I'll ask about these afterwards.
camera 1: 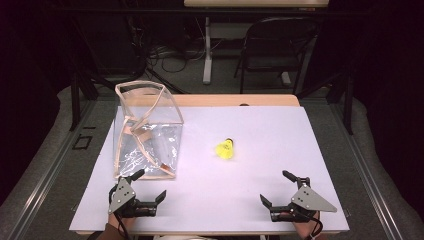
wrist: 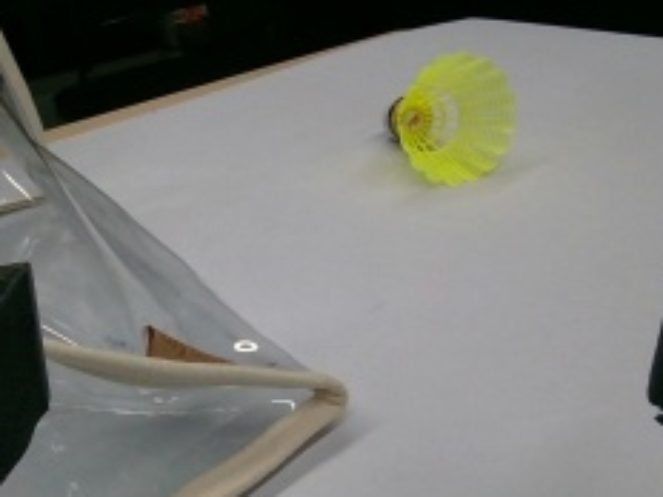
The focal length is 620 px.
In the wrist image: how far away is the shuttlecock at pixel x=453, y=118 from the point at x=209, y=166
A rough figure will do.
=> 14 centimeters
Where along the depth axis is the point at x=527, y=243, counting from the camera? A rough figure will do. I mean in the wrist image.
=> 27 centimeters
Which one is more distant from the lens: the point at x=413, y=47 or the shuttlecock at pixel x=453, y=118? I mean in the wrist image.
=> the point at x=413, y=47
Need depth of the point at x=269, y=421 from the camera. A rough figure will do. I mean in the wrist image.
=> 18 centimeters
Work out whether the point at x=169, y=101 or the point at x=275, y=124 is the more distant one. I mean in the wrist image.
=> the point at x=169, y=101
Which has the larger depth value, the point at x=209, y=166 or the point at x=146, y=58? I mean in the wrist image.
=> the point at x=146, y=58
